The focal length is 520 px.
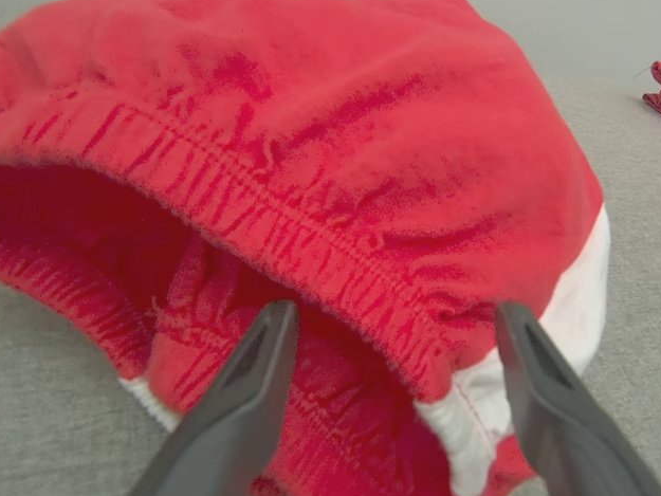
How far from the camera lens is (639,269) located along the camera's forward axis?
0.764 ft

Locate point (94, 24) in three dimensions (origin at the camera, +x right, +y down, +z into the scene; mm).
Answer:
(-55, -53, 134)

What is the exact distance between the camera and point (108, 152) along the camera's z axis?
10.9 centimetres

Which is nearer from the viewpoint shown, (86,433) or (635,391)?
(86,433)

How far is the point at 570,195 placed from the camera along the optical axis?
143 mm

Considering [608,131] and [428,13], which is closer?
[428,13]

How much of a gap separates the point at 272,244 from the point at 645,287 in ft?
0.654

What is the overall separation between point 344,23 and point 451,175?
59 mm

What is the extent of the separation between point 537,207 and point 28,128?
0.118m

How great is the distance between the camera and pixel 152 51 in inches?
4.92

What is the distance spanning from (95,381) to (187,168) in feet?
0.240

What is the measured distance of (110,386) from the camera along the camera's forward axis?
0.485 feet

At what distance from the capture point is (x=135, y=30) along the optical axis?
0.421ft

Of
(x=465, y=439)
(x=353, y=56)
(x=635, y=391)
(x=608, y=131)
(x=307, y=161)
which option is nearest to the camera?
(x=465, y=439)

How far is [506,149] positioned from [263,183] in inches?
2.46

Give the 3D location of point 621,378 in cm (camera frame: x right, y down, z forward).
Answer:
(11.3, 5.1, 18.4)

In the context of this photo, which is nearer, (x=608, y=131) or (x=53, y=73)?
(x=53, y=73)

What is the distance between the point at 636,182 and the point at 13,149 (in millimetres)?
315

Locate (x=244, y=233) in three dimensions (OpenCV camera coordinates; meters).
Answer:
(-0.017, -0.003, 0.108)

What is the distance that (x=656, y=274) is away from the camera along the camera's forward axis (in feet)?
0.767

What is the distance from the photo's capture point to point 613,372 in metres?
0.185

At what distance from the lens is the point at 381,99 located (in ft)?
0.437

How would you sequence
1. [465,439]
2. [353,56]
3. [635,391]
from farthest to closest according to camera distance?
1. [635,391]
2. [353,56]
3. [465,439]
